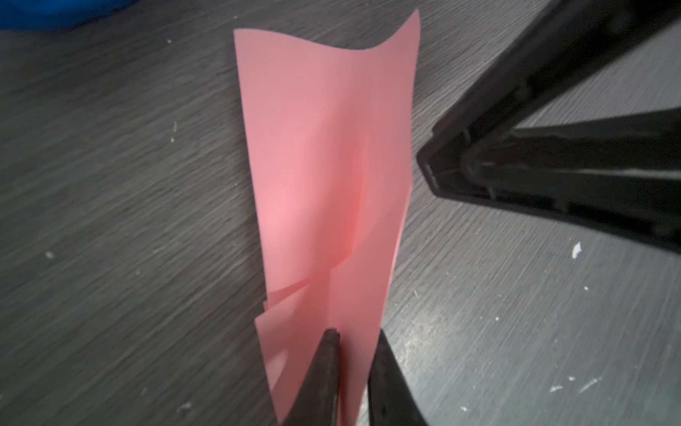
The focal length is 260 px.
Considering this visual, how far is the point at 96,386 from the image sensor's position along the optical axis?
0.095 meters

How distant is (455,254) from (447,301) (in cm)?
2.4

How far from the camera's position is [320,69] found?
13.2 centimetres

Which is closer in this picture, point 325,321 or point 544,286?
point 325,321

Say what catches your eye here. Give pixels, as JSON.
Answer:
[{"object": "black wedge", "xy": [432, 168]}]

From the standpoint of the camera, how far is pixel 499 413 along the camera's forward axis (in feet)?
0.430

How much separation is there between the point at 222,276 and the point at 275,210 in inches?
1.30

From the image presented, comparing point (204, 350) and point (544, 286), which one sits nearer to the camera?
point (204, 350)

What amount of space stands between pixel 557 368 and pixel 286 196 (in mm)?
174

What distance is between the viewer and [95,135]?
105mm

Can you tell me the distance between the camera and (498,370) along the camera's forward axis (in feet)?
0.442

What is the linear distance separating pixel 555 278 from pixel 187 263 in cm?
20.0

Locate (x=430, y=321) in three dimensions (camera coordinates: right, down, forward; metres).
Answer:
(0.045, 0.050, 0.129)

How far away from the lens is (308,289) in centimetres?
11.6

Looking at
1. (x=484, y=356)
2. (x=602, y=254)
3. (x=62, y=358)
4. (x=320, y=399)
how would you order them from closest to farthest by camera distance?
(x=320, y=399) → (x=62, y=358) → (x=484, y=356) → (x=602, y=254)

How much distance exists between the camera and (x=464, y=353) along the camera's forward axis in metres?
0.131

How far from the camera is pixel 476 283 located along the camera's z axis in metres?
0.140

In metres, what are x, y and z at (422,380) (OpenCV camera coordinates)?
(0.039, 0.073, 0.124)
